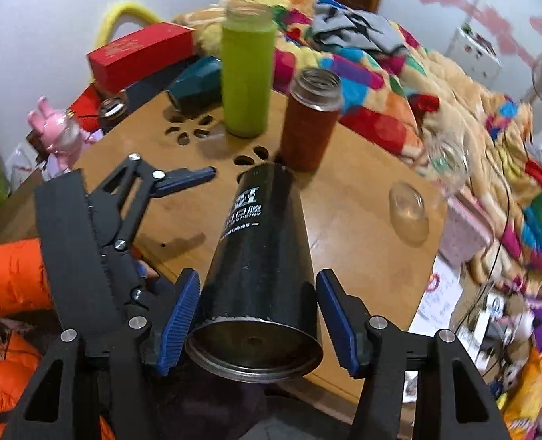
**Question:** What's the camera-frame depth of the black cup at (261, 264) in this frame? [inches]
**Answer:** Approximately 4.3 in

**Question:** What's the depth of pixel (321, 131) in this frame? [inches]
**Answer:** Approximately 10.0 in

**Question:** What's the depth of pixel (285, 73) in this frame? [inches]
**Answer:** Approximately 20.3 in

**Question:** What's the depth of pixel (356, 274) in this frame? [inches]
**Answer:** Approximately 10.5 in

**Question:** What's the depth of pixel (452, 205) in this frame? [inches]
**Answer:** Approximately 15.7 in

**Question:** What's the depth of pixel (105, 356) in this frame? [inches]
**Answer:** Approximately 2.3 in

